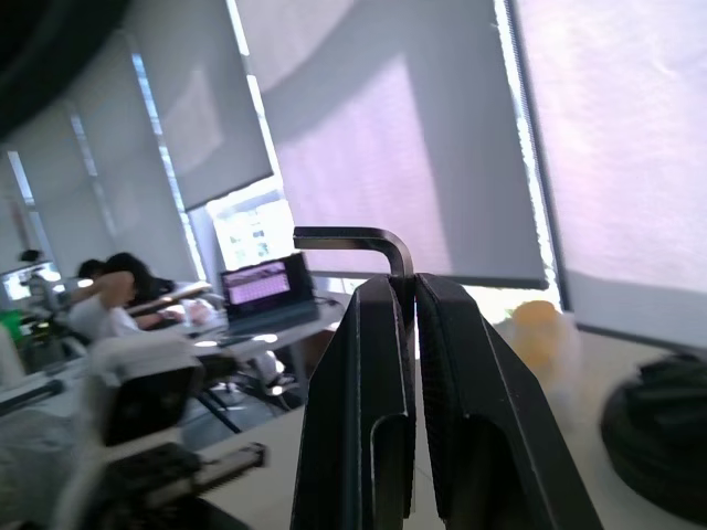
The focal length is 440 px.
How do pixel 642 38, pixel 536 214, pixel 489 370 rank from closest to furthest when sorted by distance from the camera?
1. pixel 489 370
2. pixel 642 38
3. pixel 536 214

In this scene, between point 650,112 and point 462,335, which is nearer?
point 462,335

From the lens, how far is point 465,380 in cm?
6.4

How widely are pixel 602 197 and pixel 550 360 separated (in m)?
0.457

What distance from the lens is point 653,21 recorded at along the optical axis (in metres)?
0.683

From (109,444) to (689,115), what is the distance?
843 mm

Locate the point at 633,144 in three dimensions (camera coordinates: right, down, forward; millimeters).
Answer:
(489, -208, 745)

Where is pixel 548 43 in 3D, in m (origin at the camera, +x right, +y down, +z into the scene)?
(0.385, -0.428, 0.836)

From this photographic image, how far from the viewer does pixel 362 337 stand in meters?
0.071

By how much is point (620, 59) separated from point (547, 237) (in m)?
0.364

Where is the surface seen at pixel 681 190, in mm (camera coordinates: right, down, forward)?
(533, -120, 695)

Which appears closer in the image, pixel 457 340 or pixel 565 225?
pixel 457 340

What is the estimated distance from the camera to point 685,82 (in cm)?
65.9

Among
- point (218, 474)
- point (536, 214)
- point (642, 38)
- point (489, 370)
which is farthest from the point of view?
point (536, 214)

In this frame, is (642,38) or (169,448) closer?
(169,448)

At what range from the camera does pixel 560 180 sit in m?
0.880

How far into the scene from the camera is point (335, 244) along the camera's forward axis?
0.110 metres

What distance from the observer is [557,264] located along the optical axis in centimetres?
94.5

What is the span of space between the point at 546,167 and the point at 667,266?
296 millimetres

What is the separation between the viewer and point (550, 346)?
519 mm

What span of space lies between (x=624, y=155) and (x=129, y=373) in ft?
2.778

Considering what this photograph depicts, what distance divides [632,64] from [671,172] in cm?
19.0

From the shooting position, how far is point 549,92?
0.855 m
